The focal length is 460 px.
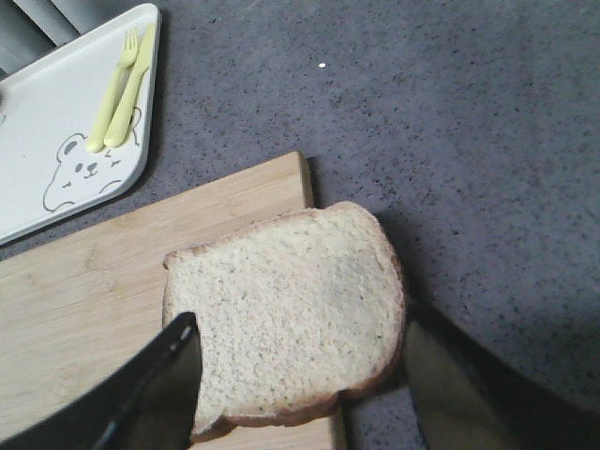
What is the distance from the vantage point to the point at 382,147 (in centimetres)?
30.2

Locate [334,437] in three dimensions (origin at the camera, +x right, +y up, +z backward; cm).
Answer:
(1.7, -10.3, -21.4)

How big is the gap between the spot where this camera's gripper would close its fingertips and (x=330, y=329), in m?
0.107

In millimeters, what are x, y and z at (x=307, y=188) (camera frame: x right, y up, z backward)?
(6, 16, -297)

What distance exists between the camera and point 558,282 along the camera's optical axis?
218 millimetres

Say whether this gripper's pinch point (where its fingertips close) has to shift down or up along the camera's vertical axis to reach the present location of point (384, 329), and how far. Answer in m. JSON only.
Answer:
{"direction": "down", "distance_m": 0.020}

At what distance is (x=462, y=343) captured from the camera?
0.090 meters

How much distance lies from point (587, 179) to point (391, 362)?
13.8cm

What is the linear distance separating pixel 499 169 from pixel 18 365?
13.33 inches

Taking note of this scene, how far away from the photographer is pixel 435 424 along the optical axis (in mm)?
94

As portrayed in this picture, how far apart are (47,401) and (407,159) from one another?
0.274 metres

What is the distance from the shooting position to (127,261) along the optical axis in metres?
0.327

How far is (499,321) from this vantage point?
0.221 meters

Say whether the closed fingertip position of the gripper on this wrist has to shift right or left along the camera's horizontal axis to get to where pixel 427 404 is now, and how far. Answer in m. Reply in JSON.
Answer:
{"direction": "right", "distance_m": 0.025}

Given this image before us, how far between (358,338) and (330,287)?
0.098ft

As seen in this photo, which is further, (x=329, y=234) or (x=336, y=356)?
(x=329, y=234)

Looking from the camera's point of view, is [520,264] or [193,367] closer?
[193,367]

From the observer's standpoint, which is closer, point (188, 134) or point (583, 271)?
point (583, 271)

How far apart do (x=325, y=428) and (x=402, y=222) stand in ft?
0.389

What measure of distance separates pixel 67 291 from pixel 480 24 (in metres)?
0.347

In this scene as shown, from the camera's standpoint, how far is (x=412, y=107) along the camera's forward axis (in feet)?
1.012

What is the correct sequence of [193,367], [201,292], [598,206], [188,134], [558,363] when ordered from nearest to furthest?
[193,367], [558,363], [598,206], [201,292], [188,134]

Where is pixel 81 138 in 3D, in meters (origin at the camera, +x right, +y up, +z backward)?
(-0.215, 0.076, -0.464)

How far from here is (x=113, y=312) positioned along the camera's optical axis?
309mm

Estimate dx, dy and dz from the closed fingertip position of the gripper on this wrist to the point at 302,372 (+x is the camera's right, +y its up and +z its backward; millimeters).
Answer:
(-1, -42, -99)

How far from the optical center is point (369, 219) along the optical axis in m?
0.239

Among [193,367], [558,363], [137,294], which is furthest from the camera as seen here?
[137,294]
